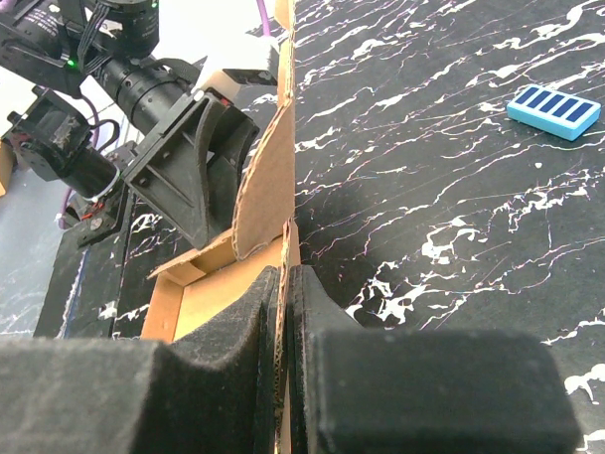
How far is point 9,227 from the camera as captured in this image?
67.1cm

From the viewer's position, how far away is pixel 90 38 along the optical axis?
317 mm

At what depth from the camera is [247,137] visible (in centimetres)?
38.2

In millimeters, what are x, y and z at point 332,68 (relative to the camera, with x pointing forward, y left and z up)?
(498, -38, 202)

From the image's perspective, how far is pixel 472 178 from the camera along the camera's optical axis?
309mm

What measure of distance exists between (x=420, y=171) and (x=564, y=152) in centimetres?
10.6

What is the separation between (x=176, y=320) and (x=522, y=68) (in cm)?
38.5

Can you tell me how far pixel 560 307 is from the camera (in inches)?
8.99

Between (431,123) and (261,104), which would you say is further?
(261,104)

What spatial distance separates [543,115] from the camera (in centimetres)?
29.5

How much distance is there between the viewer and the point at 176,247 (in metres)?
0.426

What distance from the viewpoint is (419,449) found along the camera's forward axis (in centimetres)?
2.8

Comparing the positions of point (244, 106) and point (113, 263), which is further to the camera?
point (244, 106)

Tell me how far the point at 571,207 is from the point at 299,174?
240 mm

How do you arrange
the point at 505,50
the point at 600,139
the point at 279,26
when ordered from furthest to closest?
the point at 279,26 > the point at 505,50 > the point at 600,139

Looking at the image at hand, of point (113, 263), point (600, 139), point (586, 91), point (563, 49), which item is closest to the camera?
point (600, 139)

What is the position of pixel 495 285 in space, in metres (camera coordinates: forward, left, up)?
(0.253, -0.126, -0.038)

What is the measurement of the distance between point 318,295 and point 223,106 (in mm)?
243

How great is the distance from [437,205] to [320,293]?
0.738 ft

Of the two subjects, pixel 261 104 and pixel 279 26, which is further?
pixel 279 26

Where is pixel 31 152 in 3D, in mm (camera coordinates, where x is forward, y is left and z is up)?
(466, 324, 89)

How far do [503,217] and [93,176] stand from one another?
0.499 m

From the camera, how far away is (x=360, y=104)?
0.428 metres
